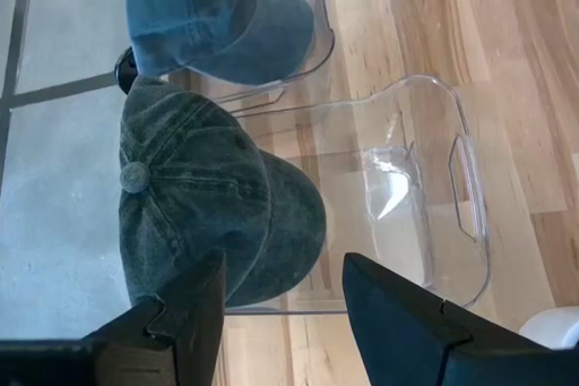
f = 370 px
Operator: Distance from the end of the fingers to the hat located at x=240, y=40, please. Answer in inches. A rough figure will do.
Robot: About 12 inches.
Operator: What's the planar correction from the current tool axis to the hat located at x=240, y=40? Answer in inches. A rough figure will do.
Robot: Left by 1 inch, up by 3 inches.
